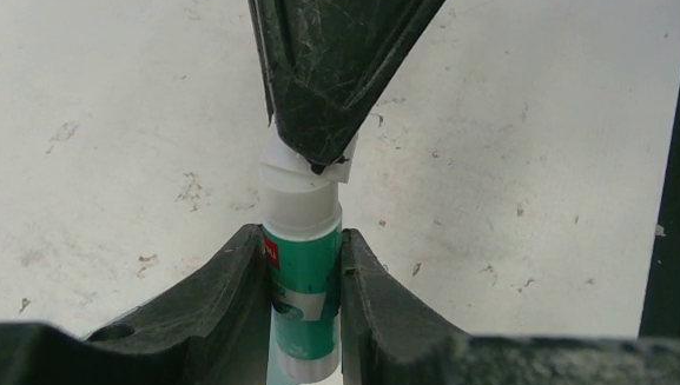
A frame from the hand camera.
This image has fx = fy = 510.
<question>Please report the distance between the lens and the point at <151, 317>.
A: 0.8 in B: 1.6 in C: 3.2 in D: 6.4 in</question>
<answer>C</answer>
<question>How far is the point at <20, 25> from where the picture was taken?
A: 20.6 in B: 36.8 in</question>
<answer>A</answer>
<question>For this image, determine the depth of the point at <556, 32>.
A: 36.9 in B: 19.4 in</question>
<answer>B</answer>
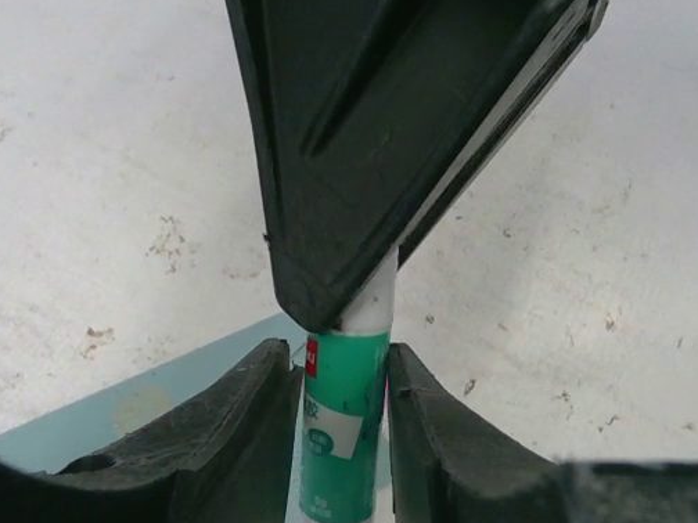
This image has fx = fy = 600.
<question>Please report the distance between the lens and the point at <227, 407>.
A: 3.9 in B: 2.2 in</question>
<answer>A</answer>
<question>How far is the point at <194, 3> from where the picture was taken?
A: 5.9 in B: 17.5 in C: 10.2 in D: 30.1 in</question>
<answer>B</answer>
<question>For this image, determine the depth of the point at <579, 183>.
A: 8.6 in B: 15.6 in</question>
<answer>B</answer>
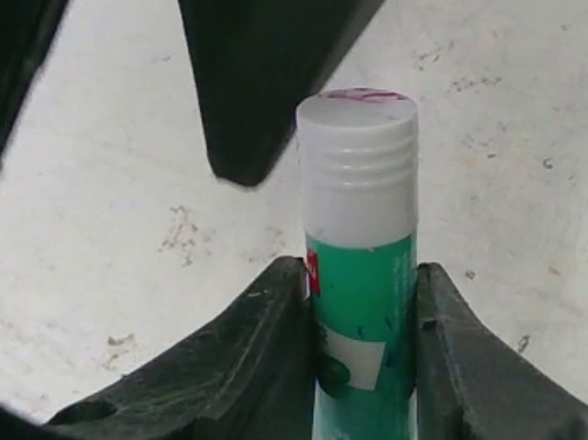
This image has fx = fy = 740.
<question>Please report the distance between the lens and the point at <83, 158>.
A: 18.0 in B: 39.1 in</question>
<answer>A</answer>
<question>How far is the point at <199, 129> from where the picture was taken?
A: 17.7 in B: 4.8 in C: 9.2 in D: 34.0 in</question>
<answer>A</answer>
<question>For this image, determine the depth of the point at <499, 408>.
A: 3.0 in B: 2.0 in</question>
<answer>A</answer>
